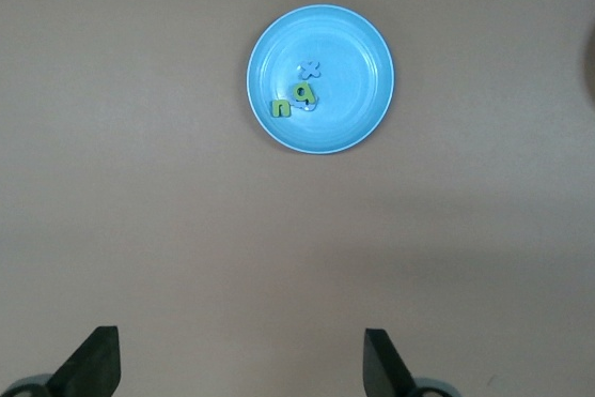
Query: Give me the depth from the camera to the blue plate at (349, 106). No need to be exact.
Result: Roughly 58 centimeters from the viewpoint.
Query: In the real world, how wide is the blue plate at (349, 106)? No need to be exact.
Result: About 20 centimeters.
